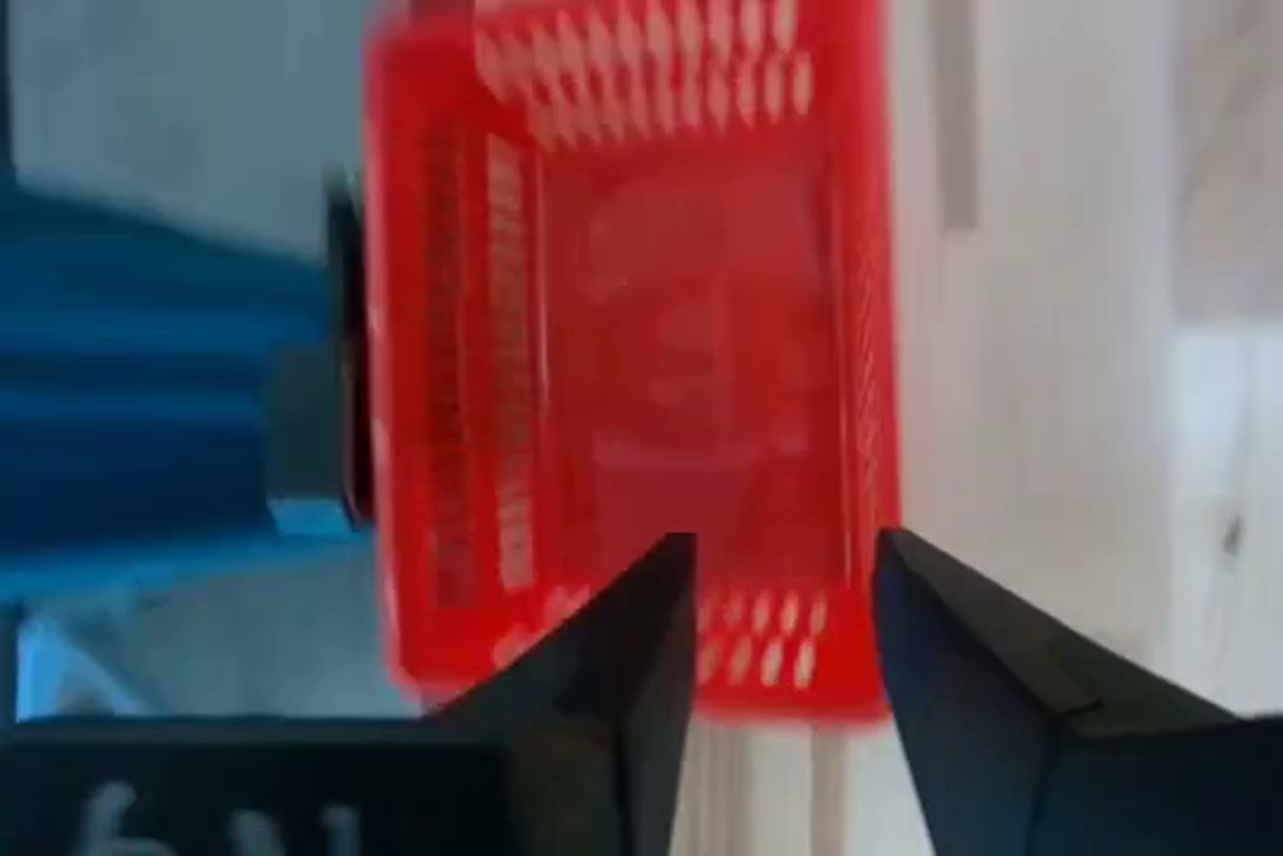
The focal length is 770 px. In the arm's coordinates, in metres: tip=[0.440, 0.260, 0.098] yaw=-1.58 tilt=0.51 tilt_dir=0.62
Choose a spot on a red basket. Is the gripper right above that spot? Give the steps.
Red basket: pixel (633, 324)
Going straight down, the gripper lands at: (870, 517)
Error right in the picture: about -0.065 m
Error up in the picture: about 0.052 m
Picture right, in the arm's axes = (cos(yaw), sin(yaw)) = (cos(-1.58), sin(-1.58)) = (-0.009, -1.000)
Picture up, in the arm's axes = (-sin(yaw), cos(yaw)) = (1.000, -0.009)
Move = error right * picture right + error up * picture up = -0.065 * (-0.009, -1.000) + 0.052 * (1.000, -0.009) = (0.053, 0.065) m
New position = tip + move = (0.440, 0.260) + (0.053, 0.065) = (0.493, 0.325) m
Length of the move = sqrt(0.053^2 + 0.065^2) = 0.084 m
Lined up (within 0.02 m)? 0.084 >= 0.02, so no
